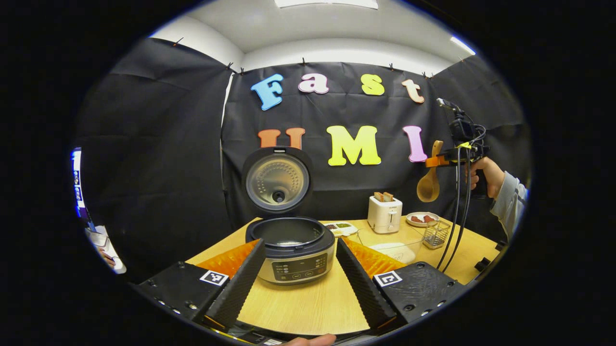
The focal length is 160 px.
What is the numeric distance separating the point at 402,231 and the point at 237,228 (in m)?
0.97

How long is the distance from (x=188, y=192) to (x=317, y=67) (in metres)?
1.29

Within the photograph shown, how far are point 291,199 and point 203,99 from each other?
2.964 feet

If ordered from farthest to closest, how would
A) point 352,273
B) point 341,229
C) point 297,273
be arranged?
point 341,229 → point 297,273 → point 352,273

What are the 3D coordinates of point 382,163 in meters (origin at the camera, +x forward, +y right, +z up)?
(0.849, 0.460, 0.080)

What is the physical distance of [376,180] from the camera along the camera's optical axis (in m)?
0.85

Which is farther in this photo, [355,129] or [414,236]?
[355,129]

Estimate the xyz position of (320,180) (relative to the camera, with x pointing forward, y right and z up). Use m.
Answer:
(0.883, 0.080, -0.041)

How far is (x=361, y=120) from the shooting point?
870mm

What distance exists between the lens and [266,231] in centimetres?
39.2

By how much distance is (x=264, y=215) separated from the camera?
1.432 feet

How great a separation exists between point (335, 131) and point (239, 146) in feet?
2.00

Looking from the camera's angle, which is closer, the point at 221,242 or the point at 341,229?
the point at 221,242

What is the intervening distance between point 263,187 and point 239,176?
56.0 cm

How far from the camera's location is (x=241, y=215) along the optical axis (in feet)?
2.99

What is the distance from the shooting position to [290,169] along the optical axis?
0.44 metres

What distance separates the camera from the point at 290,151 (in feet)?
1.35

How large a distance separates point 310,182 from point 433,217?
27.17 inches

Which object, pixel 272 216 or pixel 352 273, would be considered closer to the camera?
pixel 352 273

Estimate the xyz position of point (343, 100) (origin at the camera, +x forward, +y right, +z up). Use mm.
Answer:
(881, 239, 553)

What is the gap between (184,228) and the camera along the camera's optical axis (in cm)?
58.5

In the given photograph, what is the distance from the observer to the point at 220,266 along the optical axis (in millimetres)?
77

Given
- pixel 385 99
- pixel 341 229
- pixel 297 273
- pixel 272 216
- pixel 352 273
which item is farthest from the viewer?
pixel 385 99
